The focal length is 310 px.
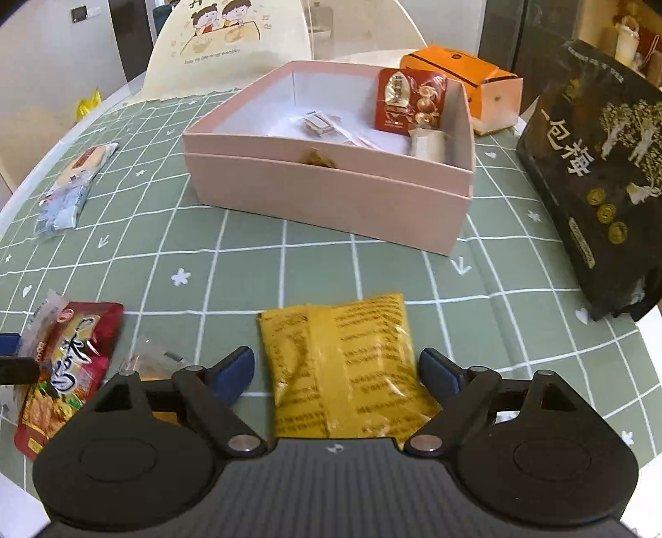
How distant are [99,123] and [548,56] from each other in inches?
62.51

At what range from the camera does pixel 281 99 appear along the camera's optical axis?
0.289 meters

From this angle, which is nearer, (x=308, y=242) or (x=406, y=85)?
(x=308, y=242)

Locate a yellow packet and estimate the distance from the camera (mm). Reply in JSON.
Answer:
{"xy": [347, 368], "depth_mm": 133}

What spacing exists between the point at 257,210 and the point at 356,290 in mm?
98

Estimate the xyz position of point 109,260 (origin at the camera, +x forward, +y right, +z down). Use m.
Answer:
(0.199, -0.183, -0.016)

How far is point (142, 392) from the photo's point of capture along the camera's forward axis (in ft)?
0.227

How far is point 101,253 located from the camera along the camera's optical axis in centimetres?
20.4

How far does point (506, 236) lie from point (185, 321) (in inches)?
9.13

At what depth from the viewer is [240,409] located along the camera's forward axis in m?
0.140

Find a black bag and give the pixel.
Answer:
(599,174)

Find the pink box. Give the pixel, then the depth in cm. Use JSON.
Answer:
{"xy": [331, 195], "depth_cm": 18.7}

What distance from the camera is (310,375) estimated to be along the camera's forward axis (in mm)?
132

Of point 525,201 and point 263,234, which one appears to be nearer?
point 263,234

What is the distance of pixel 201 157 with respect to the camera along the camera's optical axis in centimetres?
18.8

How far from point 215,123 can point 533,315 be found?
26.9 cm

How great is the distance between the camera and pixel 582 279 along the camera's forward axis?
17.9 centimetres

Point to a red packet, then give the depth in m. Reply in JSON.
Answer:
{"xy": [409, 104], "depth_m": 0.273}

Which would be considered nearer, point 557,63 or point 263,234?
point 263,234

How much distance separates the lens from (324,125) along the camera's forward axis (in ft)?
0.952

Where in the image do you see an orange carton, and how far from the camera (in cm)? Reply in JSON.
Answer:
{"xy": [467, 79], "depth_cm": 27.1}

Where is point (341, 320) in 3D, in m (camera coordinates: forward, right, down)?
(0.150, 0.002, 0.020)
